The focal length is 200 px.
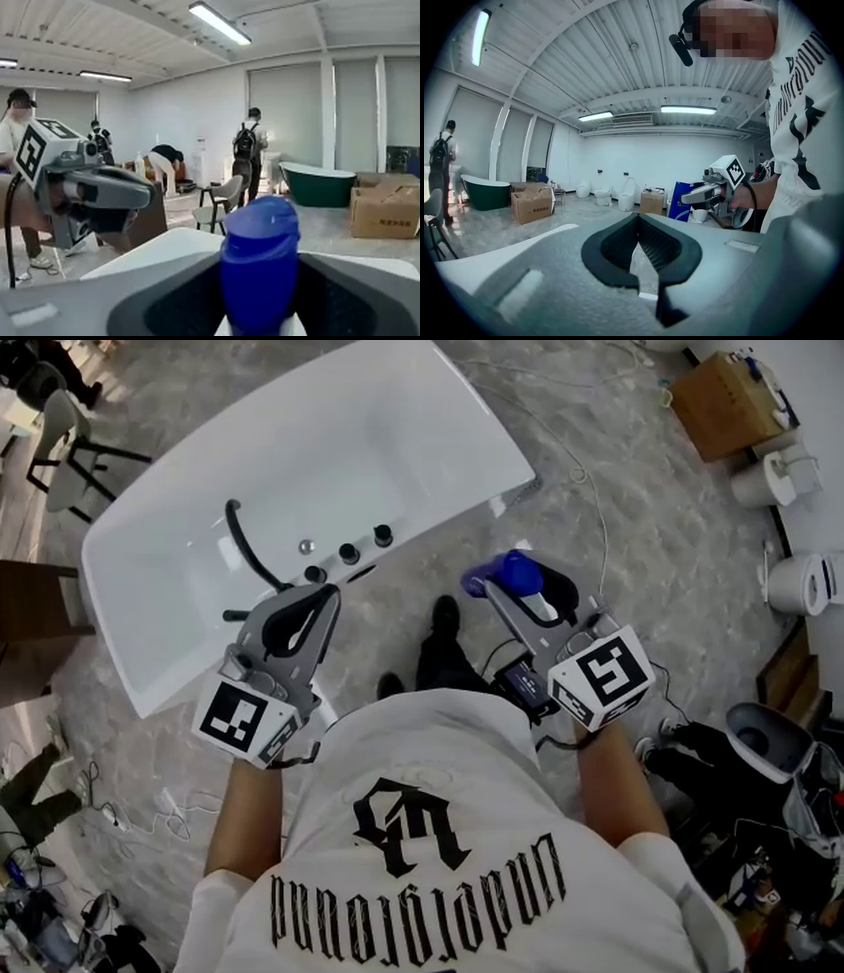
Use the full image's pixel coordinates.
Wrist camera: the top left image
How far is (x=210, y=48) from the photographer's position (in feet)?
11.262

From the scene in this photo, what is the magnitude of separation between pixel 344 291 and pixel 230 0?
9.800ft

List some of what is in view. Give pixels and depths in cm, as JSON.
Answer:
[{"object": "smooth blue plastic bottle", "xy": [259, 289], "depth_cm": 7.6}]

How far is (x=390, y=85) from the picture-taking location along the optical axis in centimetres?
248.4

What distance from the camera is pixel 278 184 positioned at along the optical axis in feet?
12.651

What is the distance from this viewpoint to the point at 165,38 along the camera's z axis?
3348 millimetres

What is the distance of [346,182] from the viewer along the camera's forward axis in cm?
265.5

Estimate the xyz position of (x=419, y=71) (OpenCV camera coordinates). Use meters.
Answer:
(3.453, -1.660, 2.114)

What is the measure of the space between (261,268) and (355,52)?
4.124 m

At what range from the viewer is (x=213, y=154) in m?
4.794

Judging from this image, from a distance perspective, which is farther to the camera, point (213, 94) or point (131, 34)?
point (213, 94)

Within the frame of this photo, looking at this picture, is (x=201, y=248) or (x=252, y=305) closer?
(x=252, y=305)

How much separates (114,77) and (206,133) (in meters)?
2.485

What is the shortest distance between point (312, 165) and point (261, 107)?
1571mm

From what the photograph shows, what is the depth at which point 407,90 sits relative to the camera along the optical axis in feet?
7.623

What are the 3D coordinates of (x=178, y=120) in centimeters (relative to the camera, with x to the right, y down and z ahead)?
(-82.8, -121.5, 532.9)

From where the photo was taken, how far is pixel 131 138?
254.59 inches

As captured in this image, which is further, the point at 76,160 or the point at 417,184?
the point at 417,184
